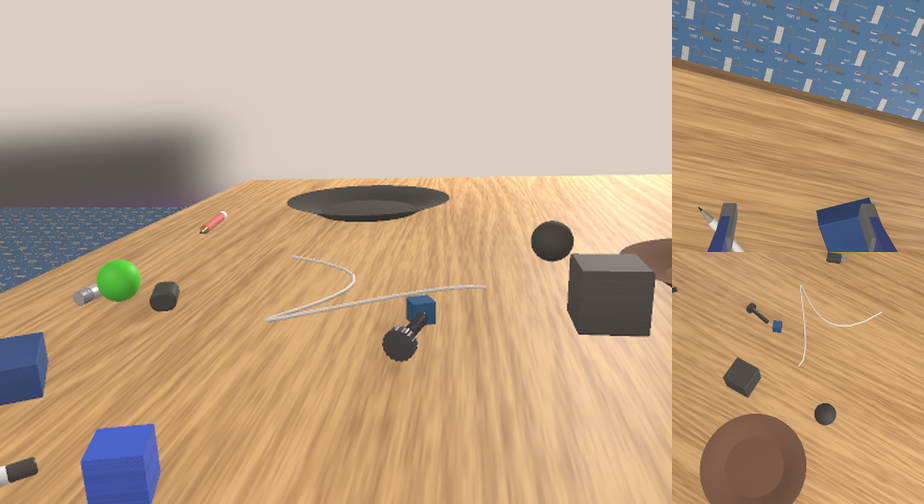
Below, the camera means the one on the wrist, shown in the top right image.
the point at (777, 24) camera depth: 1004 millimeters
dist the point at (753, 199) to the point at (919, 134): 185 millimeters
the point at (858, 44) vs the pen at (713, 225) farther: The point at (858, 44)
the box at (843, 227) depth (from camera): 308 millimeters
Euclidean distance the box at (843, 227) to the point at (818, 19): 843 millimeters
